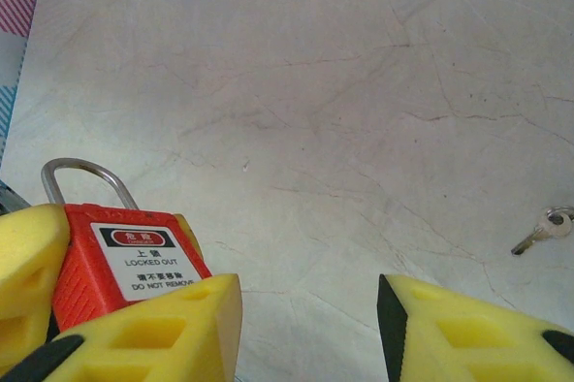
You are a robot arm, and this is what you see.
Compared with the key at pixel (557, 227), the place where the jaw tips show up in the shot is lower.
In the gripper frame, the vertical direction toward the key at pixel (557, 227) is down.
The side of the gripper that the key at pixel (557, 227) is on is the right.
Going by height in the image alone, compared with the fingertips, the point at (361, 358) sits lower.
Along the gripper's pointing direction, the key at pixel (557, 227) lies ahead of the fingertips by 9.3 centimeters.
